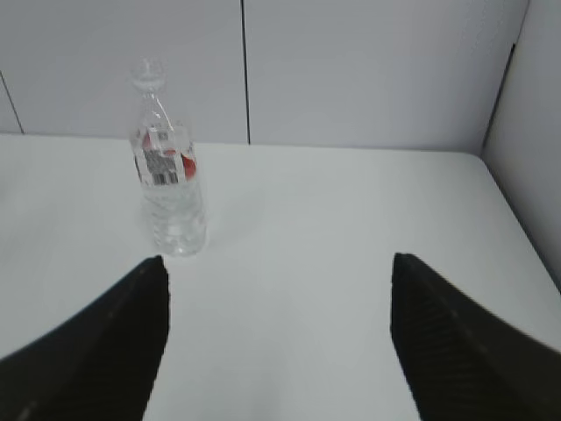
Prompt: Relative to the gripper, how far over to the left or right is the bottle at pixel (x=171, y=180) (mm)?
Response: I'd say 109 mm to the left.

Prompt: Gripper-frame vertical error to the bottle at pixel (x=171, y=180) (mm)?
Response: Shift 105 mm down.

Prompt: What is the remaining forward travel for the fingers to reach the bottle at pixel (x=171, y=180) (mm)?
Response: That'd be 332 mm.

